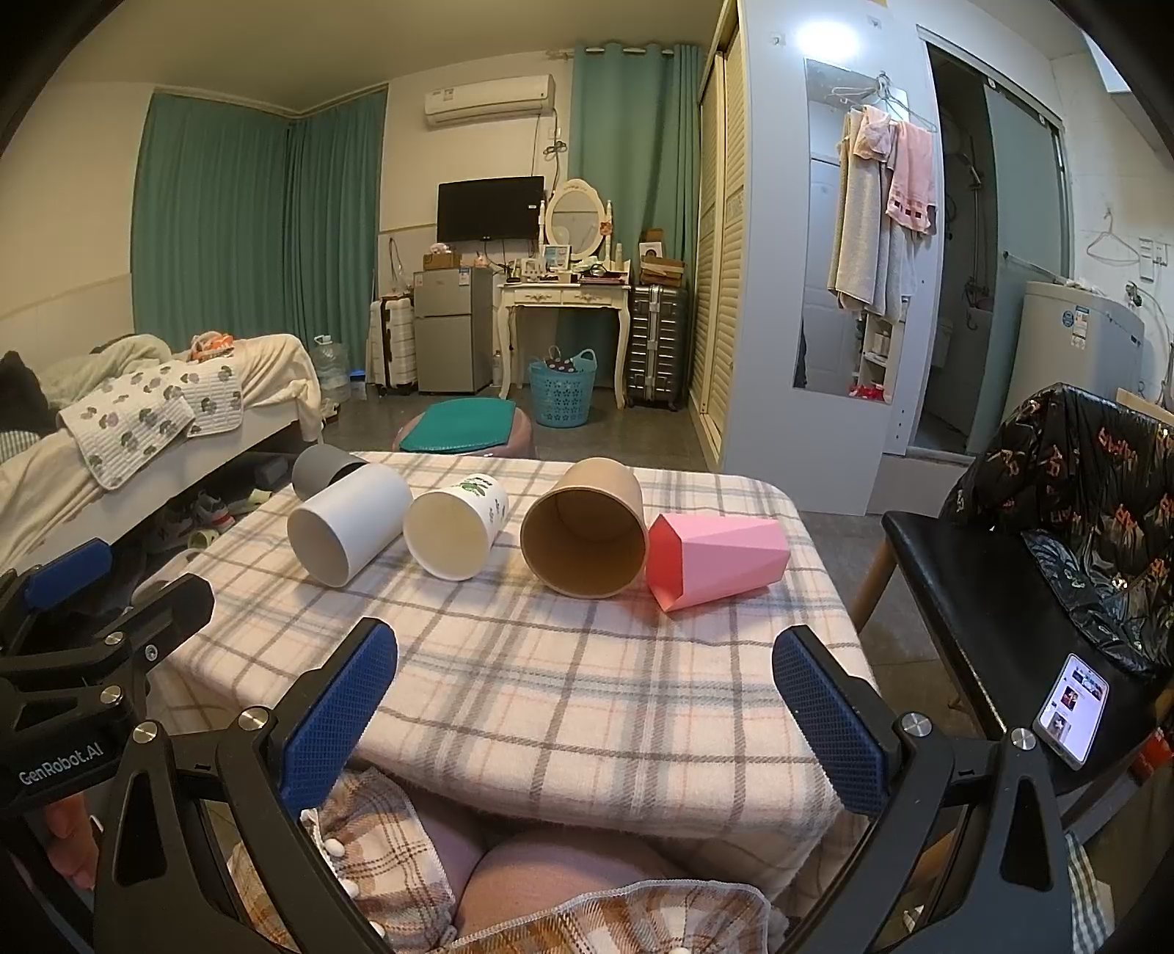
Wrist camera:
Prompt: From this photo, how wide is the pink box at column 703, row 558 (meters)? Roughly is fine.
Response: 0.06 m

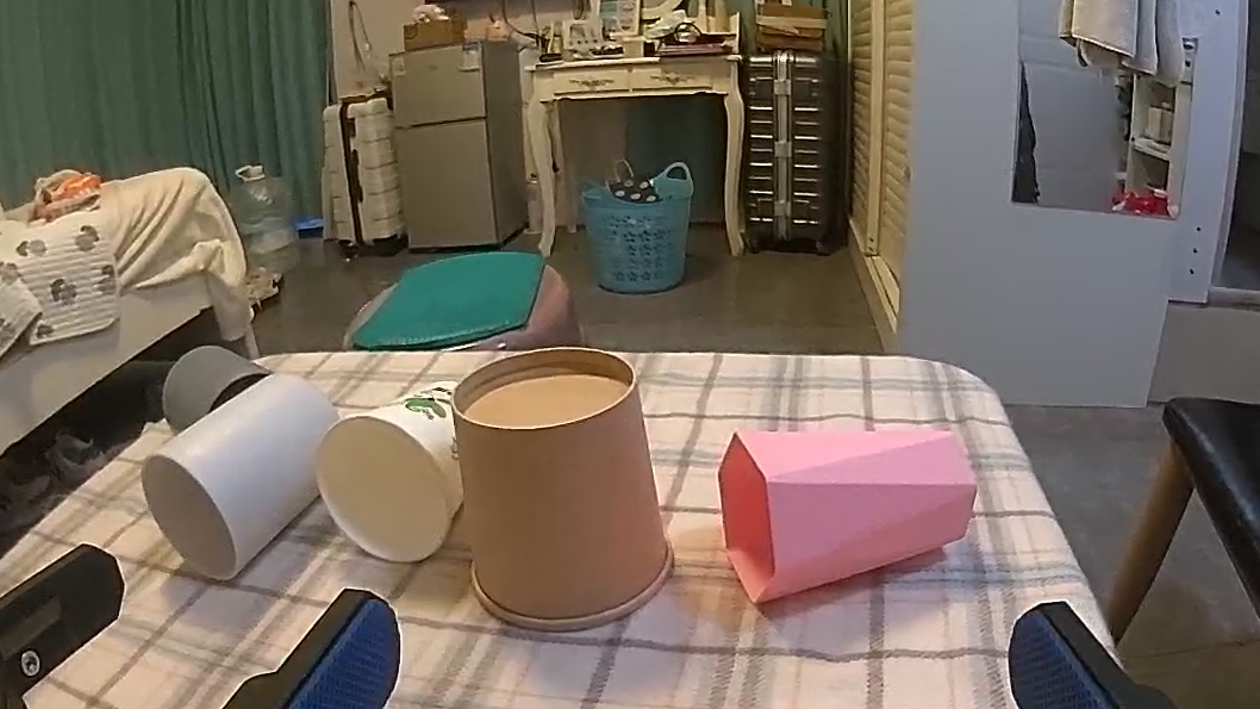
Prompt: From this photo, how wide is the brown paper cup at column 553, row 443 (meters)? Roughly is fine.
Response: 0.07 m

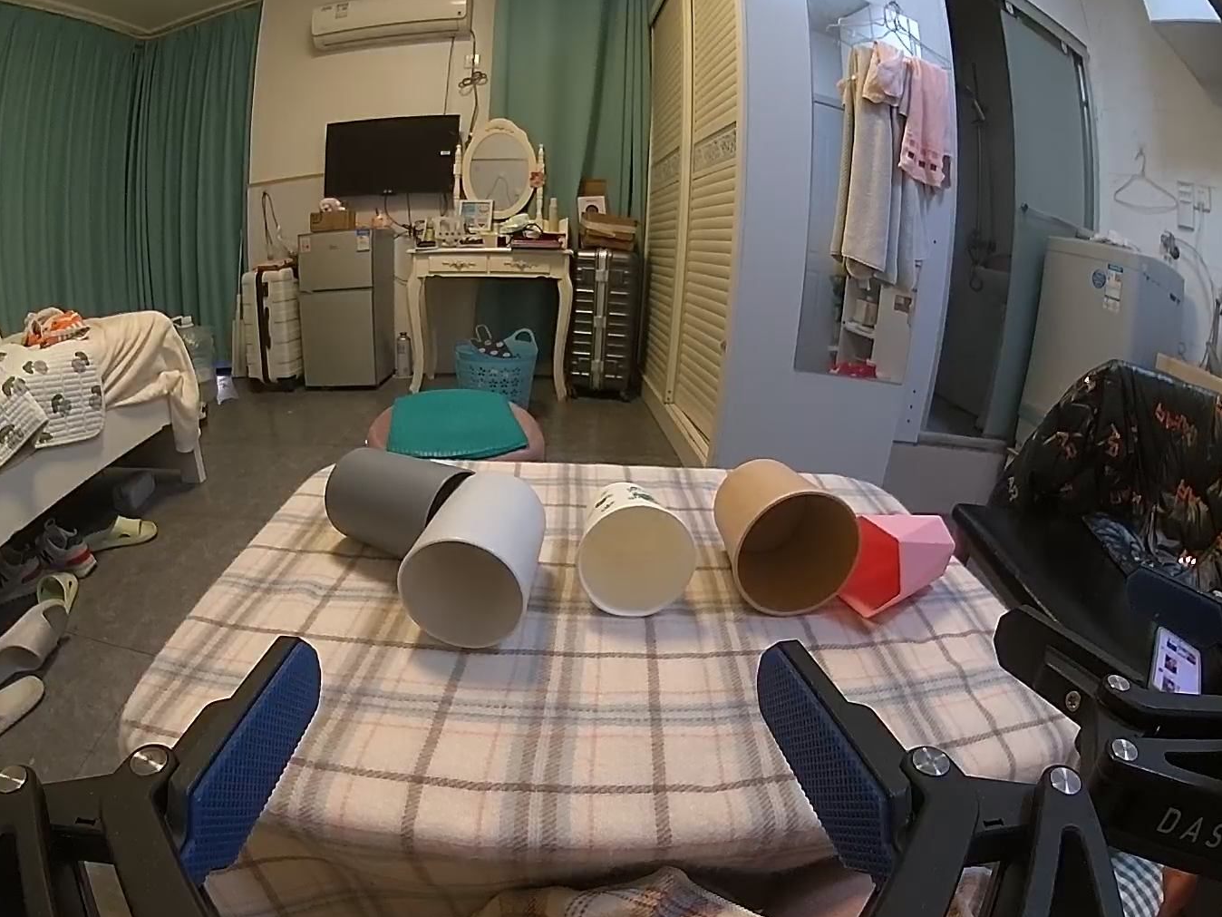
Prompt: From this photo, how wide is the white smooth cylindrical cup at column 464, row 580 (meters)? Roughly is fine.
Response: 0.07 m

